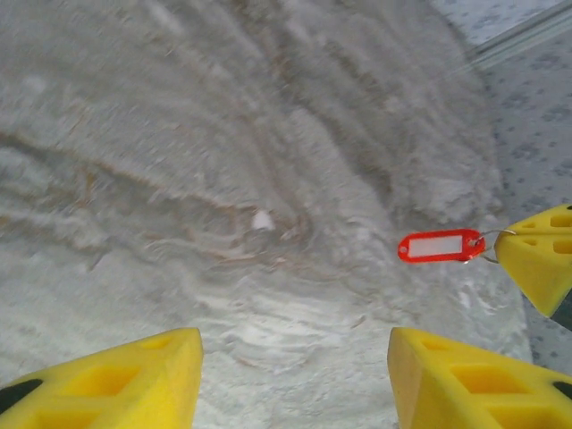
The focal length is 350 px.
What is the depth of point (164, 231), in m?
0.24
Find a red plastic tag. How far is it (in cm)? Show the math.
Pixel: (450, 245)
Opposite edges: (397, 247), (485, 244)
Size in the image = √((485 − 397)² + (247 − 244)²) = 88 px
Actual size ≈ 4.8 cm
Distance = focal length × actual size ÷ size in the image = 350 × 4.8 ÷ 88 = 19.1 cm
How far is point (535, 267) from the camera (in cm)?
16.6
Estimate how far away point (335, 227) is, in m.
0.36
